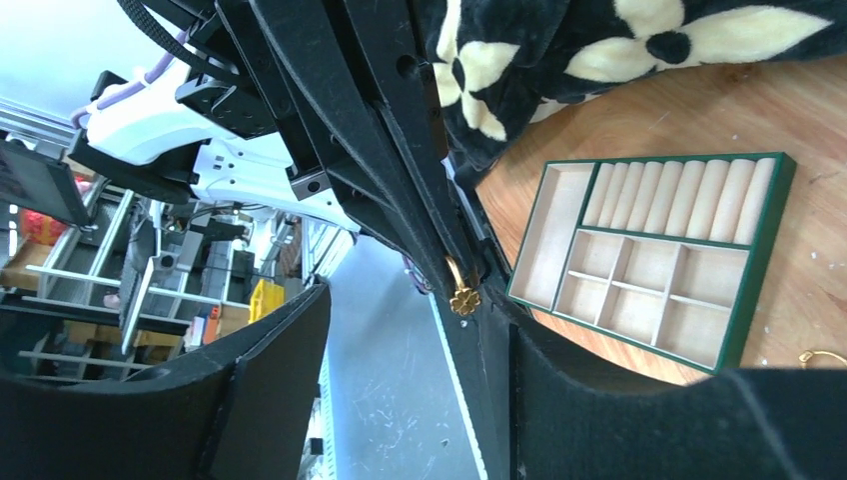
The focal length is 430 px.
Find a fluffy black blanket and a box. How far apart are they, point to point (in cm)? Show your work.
Fluffy black blanket: pixel (527, 55), depth ≈ 35.8 cm
Box: pixel (651, 234), depth ≈ 34.4 cm
Gap across the image ≈ 17.8 cm
Depth gap = 35.8 - 34.4 = 1.4 cm
Total distance = √(gap across the image² + depth gap²) = √(17.8² + 1.4²) = 17.9 cm
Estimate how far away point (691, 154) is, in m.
0.356
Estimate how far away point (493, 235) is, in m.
0.544
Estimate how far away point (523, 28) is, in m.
0.340
